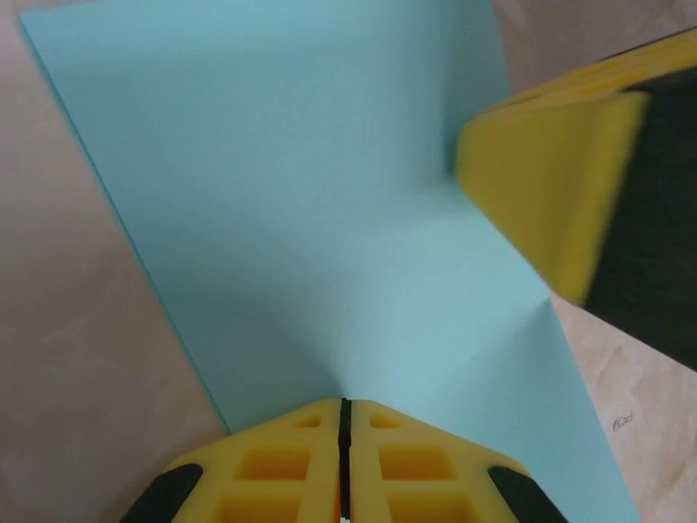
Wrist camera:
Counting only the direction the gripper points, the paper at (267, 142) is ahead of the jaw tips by 0.5 in.
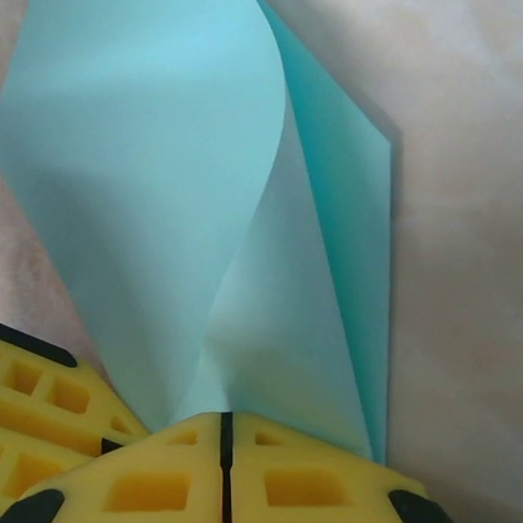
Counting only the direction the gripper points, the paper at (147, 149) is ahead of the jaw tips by 1.6 in.
